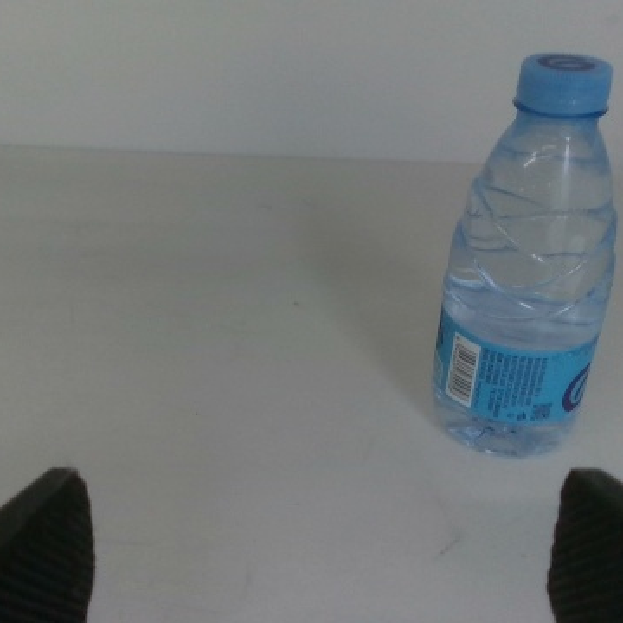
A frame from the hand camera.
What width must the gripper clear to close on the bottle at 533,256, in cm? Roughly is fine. 6 cm
